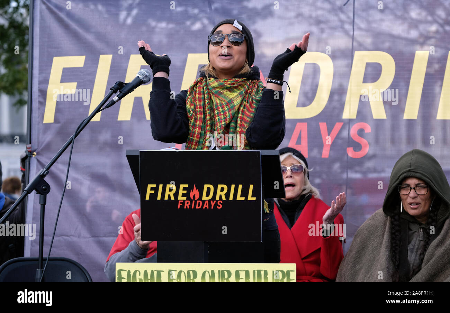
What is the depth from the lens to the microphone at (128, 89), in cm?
248.0
